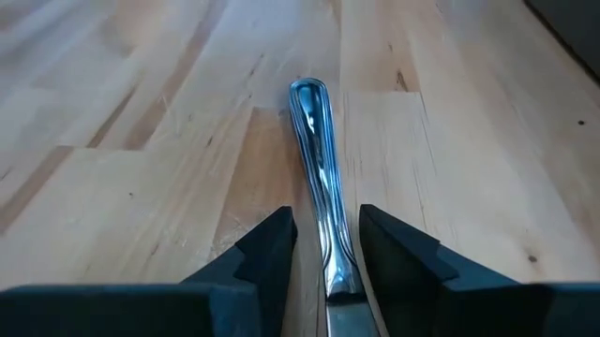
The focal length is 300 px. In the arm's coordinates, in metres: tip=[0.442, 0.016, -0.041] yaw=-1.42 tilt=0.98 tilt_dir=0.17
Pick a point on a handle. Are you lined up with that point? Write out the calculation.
Handle: pixel (319, 179)
Where the gripper would land if lowered vertically: (328, 220)
Error right in the image ≈ -0.004 m
Error up in the image ≈ 0.008 m
Image right, in the arm's axes = (cos(yaw), sin(yaw)) = (cos(-1.42), sin(-1.42)) = (0.150, -0.989)
Image up, in the arm's axes = (-sin(yaw), cos(yaw)) = (0.989, 0.150)
Move = error right * image right + error up * image up = -0.004 * (0.150, -0.989) + 0.008 * (0.989, 0.150) = (0.007, 0.005) m
Target = tip + move = (0.442, 0.016) + (0.007, 0.005) = (0.449, 0.021) m
Length of the move = sqrt(0.007^2 + 0.005^2) = 0.009 m
Lined up (within 0.02 m)? 0.009 < 0.02, so yes
